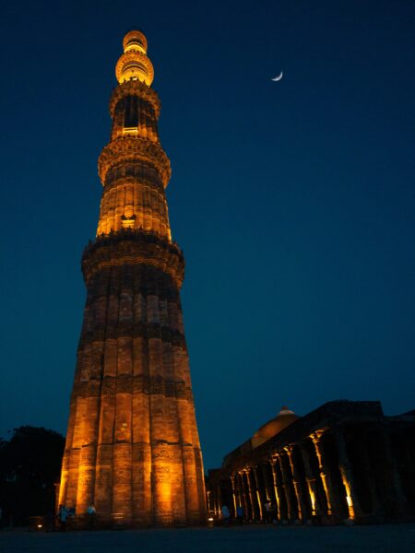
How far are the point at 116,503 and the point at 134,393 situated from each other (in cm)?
541

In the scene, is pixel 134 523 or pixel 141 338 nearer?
pixel 134 523

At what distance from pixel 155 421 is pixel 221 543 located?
14.4m

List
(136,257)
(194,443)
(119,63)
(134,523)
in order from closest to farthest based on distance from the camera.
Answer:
(134,523), (194,443), (136,257), (119,63)

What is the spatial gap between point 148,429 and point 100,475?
10.4 ft

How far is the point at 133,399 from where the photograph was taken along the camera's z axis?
79.3 feet

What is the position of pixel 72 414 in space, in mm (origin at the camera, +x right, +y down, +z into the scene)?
(-7407, 7559, 24906)

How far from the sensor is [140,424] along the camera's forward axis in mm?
23250

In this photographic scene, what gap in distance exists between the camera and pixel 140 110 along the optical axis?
131 ft

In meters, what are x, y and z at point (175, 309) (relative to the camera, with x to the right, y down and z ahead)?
(-2.06, 2.12, 29.36)

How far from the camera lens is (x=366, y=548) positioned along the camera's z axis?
286 inches

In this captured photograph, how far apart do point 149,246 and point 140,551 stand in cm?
2304

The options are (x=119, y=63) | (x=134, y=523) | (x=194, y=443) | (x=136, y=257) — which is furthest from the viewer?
(x=119, y=63)

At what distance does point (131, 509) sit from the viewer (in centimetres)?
2103

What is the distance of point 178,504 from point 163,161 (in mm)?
25616

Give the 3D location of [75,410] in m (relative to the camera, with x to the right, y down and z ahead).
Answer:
(-7.23, 7.33, 24.83)

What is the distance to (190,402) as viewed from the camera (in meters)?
26.3

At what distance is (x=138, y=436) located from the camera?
22.9 m

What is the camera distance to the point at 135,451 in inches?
887

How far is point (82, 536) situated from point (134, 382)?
1001 cm

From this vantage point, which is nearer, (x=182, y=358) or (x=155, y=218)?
(x=182, y=358)

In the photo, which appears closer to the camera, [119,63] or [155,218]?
[155,218]

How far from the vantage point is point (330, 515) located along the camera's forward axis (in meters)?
16.2
